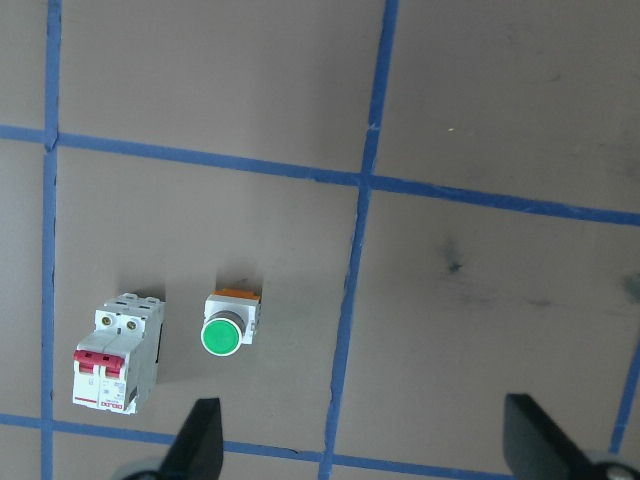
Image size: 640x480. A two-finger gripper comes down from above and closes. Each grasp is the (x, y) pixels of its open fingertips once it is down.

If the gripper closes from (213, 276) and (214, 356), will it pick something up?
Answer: Yes

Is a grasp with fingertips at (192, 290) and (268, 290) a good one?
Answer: No

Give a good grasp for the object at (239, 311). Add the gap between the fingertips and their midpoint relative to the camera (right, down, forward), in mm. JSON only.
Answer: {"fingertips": [[191, 316], [270, 322]], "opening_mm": 57, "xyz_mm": [-69, 60, 338]}

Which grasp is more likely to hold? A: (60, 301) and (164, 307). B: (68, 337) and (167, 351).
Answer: B

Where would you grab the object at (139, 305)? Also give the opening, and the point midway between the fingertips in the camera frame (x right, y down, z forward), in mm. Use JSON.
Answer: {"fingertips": [[67, 344], [167, 368]], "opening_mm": 72, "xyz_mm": [-149, 85, 330]}

